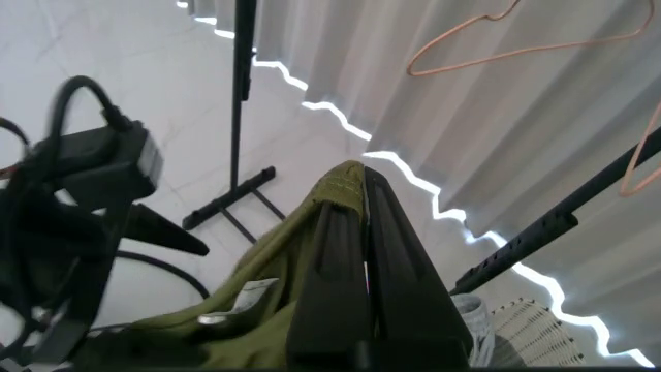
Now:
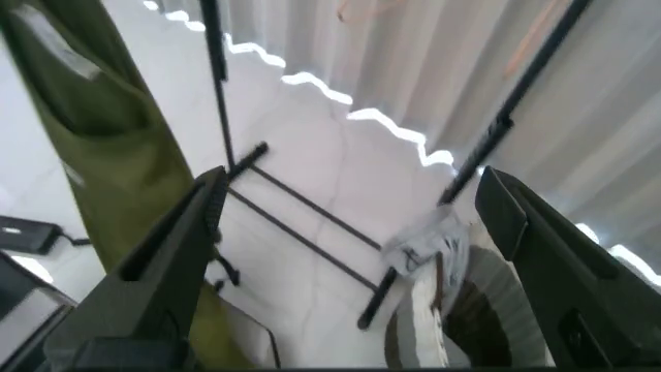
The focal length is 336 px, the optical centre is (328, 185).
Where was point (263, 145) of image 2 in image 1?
[271, 170]
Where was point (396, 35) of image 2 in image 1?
[430, 82]
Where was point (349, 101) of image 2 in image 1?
[367, 138]
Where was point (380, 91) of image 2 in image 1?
[402, 135]
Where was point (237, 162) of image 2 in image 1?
[240, 183]
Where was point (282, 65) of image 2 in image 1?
[303, 88]
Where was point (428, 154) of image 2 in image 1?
[441, 209]
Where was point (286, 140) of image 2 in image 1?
[295, 167]
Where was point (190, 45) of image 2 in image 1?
[214, 52]
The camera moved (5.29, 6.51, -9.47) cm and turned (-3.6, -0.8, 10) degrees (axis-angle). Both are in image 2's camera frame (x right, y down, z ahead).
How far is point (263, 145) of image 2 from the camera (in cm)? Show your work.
Same point in image 1: (271, 170)
Lens distortion: small
With the camera's turn undone = (271, 170) rotated by (3.6, 0.8, -10) degrees = (272, 159)
Parallax in y = 159 - 145 = 14 px
Pixels from centre = 159 - 185 = -26 px
Depth = (focal length * move down - pixels from centre * move ahead) / parallax = (336 * 6.51 - (-26) * (-9.47)) / 14 = (2187.36 - 246.22) / 14 = 1941.14 / 14 = 138.7 cm
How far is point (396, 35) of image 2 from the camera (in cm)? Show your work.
Same point in image 1: (430, 82)
Lens distortion: small
With the camera's turn undone = (430, 82) rotated by (3.6, 0.8, -10) degrees = (416, 41)
Parallax in x = 416 - 396 = 20 px
Pixels from centre = 416 - 328 = 88 px
Depth = (focal length * move right - pixels from centre * move ahead) / parallax = (336 * 5.29 - 88 * (-9.47)) / 20 = (1777.44 - (-833.36)) / 20 = 2610.8 / 20 = 130.5 cm
